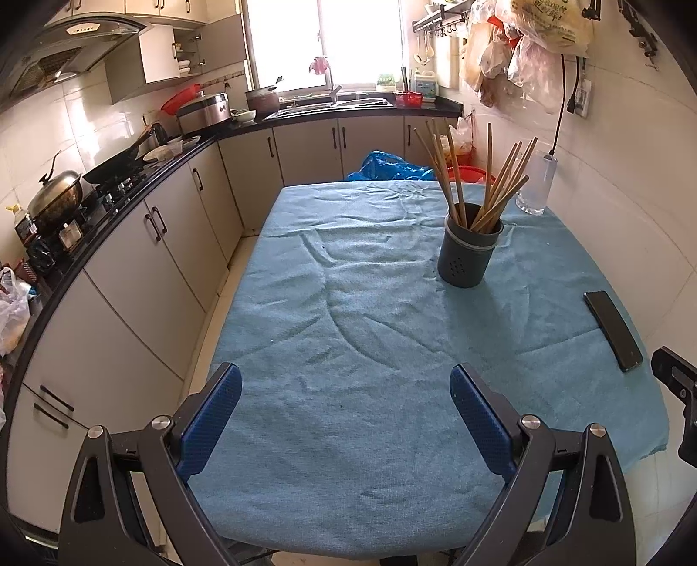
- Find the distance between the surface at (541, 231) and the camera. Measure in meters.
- Depth: 0.466 meters.
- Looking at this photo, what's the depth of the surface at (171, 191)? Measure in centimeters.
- Depth: 92.7 centimeters.
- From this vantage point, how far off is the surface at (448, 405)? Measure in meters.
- Its depth is about 0.252 meters.
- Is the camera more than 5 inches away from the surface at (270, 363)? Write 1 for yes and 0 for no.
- 1
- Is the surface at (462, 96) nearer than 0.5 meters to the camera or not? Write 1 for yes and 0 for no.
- 0
